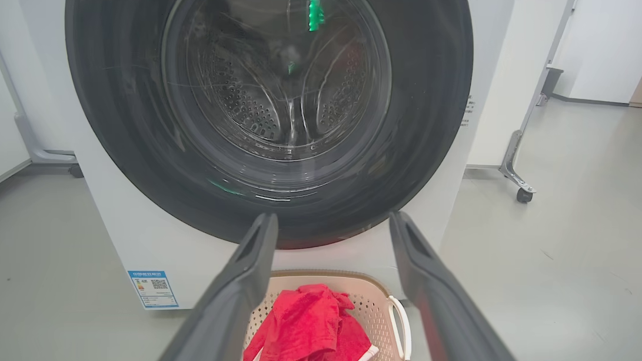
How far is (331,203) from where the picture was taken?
0.427m

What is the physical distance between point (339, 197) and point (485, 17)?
0.972 ft

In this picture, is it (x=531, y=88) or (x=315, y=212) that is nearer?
(x=315, y=212)

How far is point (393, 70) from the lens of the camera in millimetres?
356

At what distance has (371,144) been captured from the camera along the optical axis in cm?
41.0

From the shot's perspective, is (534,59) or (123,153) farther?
(534,59)

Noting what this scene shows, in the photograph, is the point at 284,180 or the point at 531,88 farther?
the point at 531,88

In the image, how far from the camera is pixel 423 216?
18.95 inches

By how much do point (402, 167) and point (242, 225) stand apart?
0.811 feet

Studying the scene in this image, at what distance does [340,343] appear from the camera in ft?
1.413

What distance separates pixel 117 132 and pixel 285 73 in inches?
9.00

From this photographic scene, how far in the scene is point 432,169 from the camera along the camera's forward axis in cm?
39.3

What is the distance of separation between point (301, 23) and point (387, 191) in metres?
0.252

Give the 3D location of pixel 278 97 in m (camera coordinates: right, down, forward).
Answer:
(-0.062, -0.122, 0.430)

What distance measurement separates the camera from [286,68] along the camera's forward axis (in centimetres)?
41.0

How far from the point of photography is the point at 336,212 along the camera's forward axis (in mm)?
427

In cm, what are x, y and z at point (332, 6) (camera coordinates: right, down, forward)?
(1.5, -21.1, 35.0)

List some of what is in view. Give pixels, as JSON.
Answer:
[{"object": "washing machine door", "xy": [421, 82]}, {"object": "dimpled steel drum", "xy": [245, 105]}]
